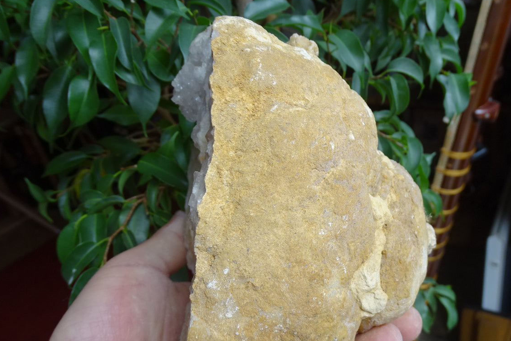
Which is farther from the spot the photo was taken from, the green leaf at (55, 99) or the stringed instrument at (479, 97)? Reply in plain English. -> Of the pair the green leaf at (55, 99) and the stringed instrument at (479, 97), the one farther out is the stringed instrument.
